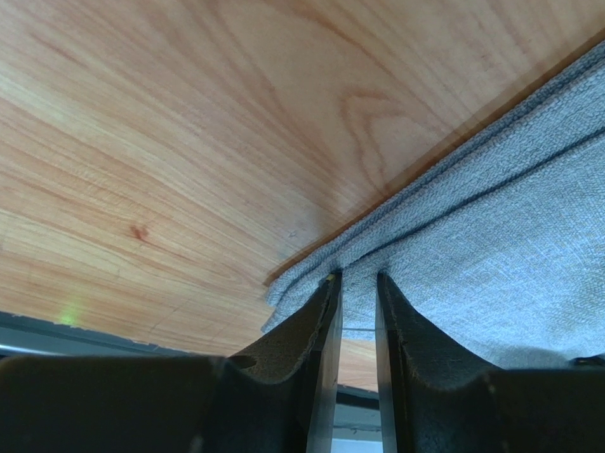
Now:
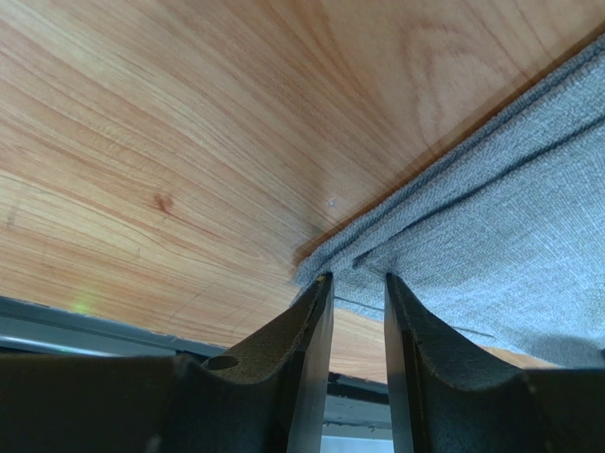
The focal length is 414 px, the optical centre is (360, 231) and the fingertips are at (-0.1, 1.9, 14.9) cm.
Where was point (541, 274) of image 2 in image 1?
[500, 295]
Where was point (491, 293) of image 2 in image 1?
[453, 311]
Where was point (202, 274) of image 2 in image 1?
[178, 291]
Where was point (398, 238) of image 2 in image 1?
[358, 263]
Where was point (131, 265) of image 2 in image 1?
[111, 284]
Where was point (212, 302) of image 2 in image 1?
[190, 316]
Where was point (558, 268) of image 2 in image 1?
[514, 290]
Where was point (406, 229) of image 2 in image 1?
[365, 256]
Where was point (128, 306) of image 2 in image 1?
[111, 318]
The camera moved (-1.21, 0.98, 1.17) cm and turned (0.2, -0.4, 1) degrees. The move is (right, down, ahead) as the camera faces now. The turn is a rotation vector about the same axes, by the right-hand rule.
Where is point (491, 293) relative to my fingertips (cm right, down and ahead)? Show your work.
Match in image 1: (453, 311)
Lens distortion: small
With the camera's turn undone = (453, 311) rotated by (-0.2, 0.4, -1) degrees = (458, 311)
Disparity in x = 458 - 491 = -33 px
Pixels from centre = 458 - 360 = 98 px
Depth = (focal length × move right - pixels from centre × move ahead) / disparity = (414 × (-1.21) - 98 × 1.17) / (-33) = (-500.94 - 114.66) / (-33) = -615.6 / (-33) = 18.7 cm
Right of the camera = (x - centre x) × depth / focal length = (491 - 360) × 18.7 / 414 = 5.9 cm
Down from the camera = (y - centre y) × depth / focal length = (293 - 231) × 18.7 / 414 = 2.8 cm
Offset = (right, down, depth) - fingertips = (5.9, 2.8, 18.7) - (-0.1, 1.9, 14.9) = (6.0, 0.9, 3.8) cm
If I closed now, would that point be between the fingertips? no
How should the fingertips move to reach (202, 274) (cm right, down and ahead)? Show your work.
Match in image 1: (178, 291)
Lens distortion: small
With the camera's turn undone = (178, 291) rotated by (-0.2, 0.4, -1) degrees = (182, 295)
Disparity in y = 295 - 274 = 21 px
Pixels from centre = 295 - 231 = 64 px
Depth = (focal length × move down - pixels from centre × move ahead) / disparity = (414 × 0.98 - 64 × 1.17) / 21 = (405.72 - 74.88) / 21 = 330.84 / 21 = 15.8 cm
Right of the camera = (x - centre x) × depth / focal length = (202 - 360) × 15.8 / 414 = -6.0 cm
Down from the camera = (y - centre y) × depth / focal length = (274 - 231) × 15.8 / 414 = 1.6 cm
Offset = (right, down, depth) - fingertips = (-6.0, 1.6, 15.8) - (-0.1, 1.9, 14.9) = (-5.9, -0.3, 0.9) cm
If I closed now, would that point be between the fingertips? no
